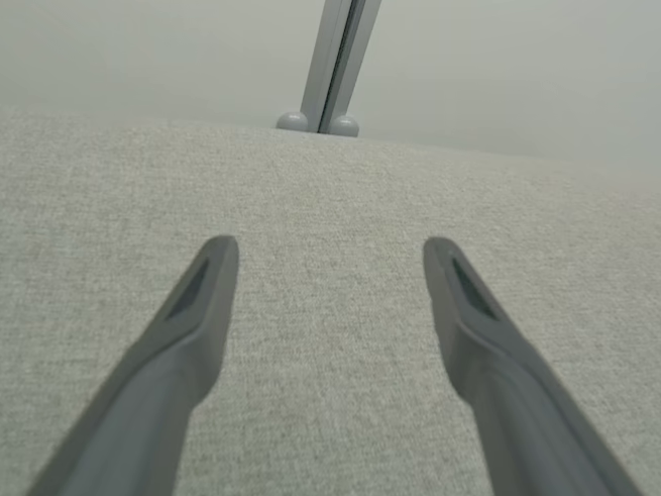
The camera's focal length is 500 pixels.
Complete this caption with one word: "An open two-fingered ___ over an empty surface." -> Gripper
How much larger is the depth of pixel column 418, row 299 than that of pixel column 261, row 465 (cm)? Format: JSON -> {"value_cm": 6.6}
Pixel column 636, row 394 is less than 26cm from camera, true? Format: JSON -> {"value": true}
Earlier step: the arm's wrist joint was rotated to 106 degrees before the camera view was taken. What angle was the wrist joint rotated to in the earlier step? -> The wrist joint was rotated to 106 degrees.
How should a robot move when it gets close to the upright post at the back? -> Slowly, without bumping it
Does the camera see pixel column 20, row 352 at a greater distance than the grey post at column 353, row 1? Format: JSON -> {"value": false}
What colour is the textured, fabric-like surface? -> Light grey
